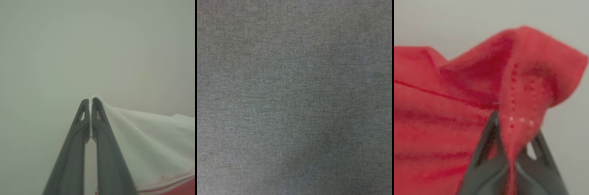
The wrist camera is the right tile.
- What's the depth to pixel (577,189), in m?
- 0.286 m
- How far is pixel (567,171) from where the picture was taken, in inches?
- 11.0 in
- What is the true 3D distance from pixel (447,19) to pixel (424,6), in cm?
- 2.0 cm
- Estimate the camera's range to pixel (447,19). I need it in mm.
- 238 mm
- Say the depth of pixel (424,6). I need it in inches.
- 9.4 in
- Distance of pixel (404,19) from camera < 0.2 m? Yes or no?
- No
